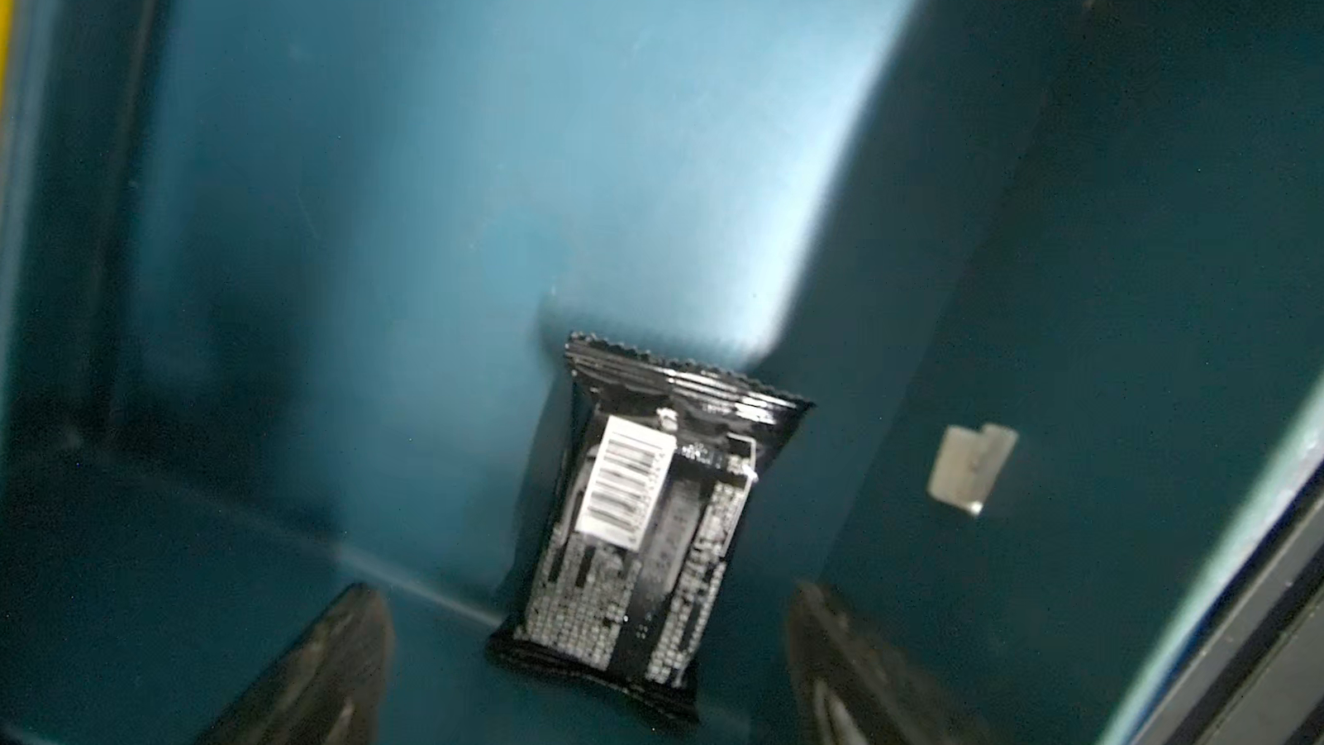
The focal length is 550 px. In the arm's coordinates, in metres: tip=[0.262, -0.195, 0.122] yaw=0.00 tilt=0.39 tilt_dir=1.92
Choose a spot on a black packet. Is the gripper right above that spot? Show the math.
Black packet: pixel (688, 427)
Where the gripper would land: (605, 513)
Error right in the picture ≈ 0.019 m
Error up in the picture ≈ 0.019 m
Picture right, in the arm's axes = (cos(yaw), sin(yaw)) = (cos(0.00), sin(0.00)) = (1.000, 0.000)
Picture up, in the arm's axes = (-sin(yaw), cos(yaw)) = (0.000, 1.000)
Move = error right × picture right + error up × picture up = 0.019 × (1.000, 0.000) + 0.019 × (0.000, 1.000) = (0.019, 0.019) m
Target = tip + move = (0.262, -0.195) + (0.019, 0.019) = (0.281, -0.176) m
Distance to move = √(0.019² + 0.019²) = 0.027 m
Lined up (within 0.02 m)? 0.027 ≥ 0.02, so no
